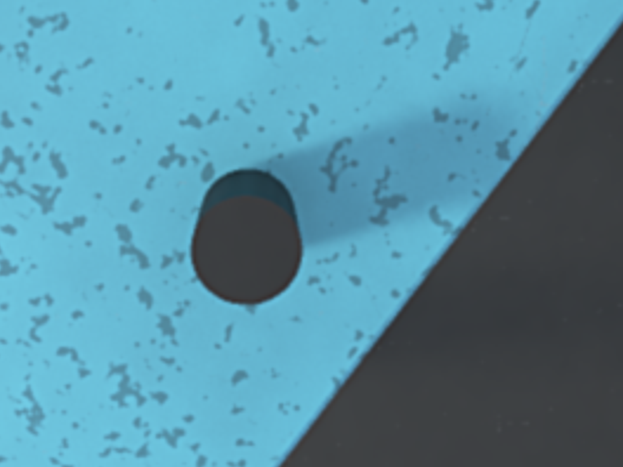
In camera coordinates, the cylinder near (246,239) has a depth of 222 millimeters.
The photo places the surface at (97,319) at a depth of 267 millimeters.
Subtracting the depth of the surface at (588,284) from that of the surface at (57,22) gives -975 millimeters.
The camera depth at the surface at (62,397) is 272 millimeters.
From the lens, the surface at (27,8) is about 246 millimeters away.
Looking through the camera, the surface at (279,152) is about 259 millimeters away.
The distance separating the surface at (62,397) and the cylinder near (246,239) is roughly 92 millimeters.
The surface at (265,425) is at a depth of 278 millimeters.
